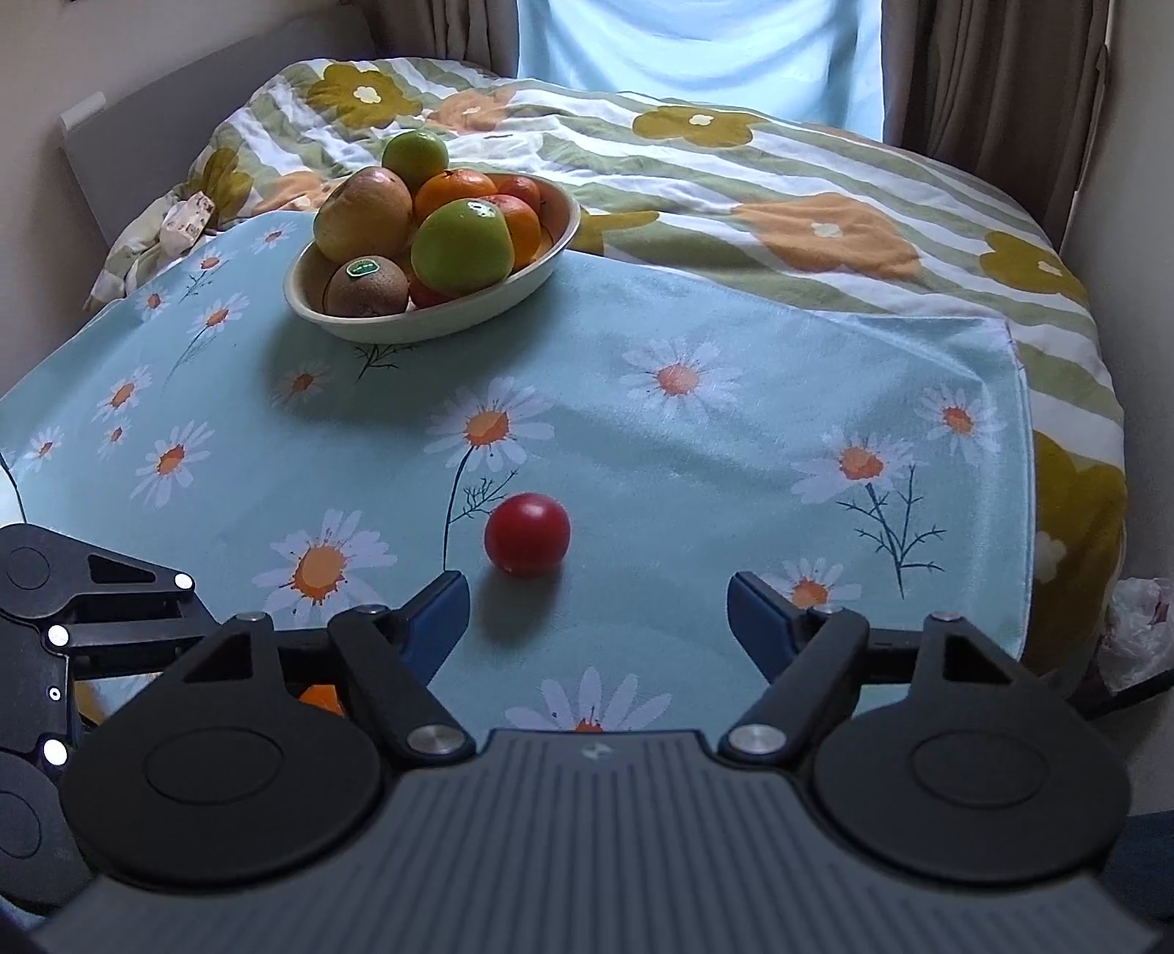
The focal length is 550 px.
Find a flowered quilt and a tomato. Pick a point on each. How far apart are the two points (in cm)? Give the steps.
Flowered quilt: pixel (808, 191), depth ~ 79.2 cm
Tomato: pixel (527, 533), depth ~ 19.4 cm
Offset in the image plane ~ 60.0 cm
Depth offset = 79.2 - 19.4 = 59.8 cm
Distance = sqrt(offset in the image plane**2 + depth offset**2) = sqrt(60.0**2 + 59.8**2) = 84.7 cm
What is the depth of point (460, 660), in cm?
18.8
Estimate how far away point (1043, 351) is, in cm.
48.2
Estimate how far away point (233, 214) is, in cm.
92.1
